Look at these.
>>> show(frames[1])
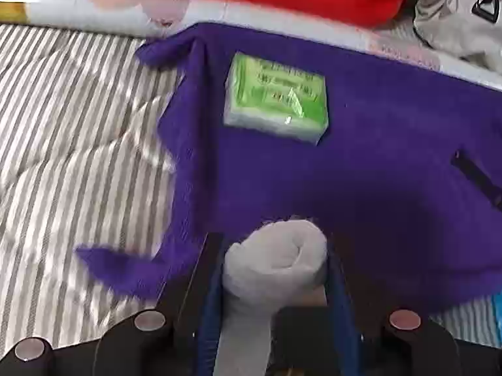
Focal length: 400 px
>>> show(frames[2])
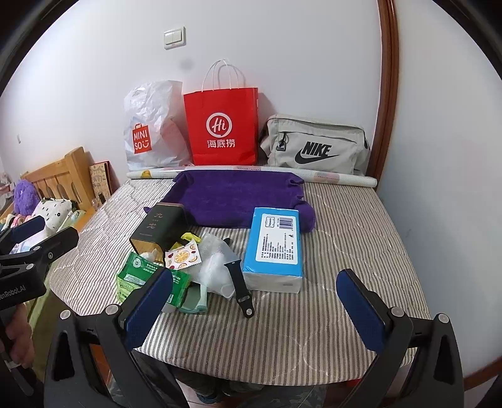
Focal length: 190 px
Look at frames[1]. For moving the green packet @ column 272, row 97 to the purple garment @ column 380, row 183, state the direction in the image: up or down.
down
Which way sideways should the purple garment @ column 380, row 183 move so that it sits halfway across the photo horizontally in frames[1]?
left
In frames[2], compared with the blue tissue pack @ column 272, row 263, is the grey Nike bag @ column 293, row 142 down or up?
up
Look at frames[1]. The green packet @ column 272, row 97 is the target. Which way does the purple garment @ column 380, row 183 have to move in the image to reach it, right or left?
left
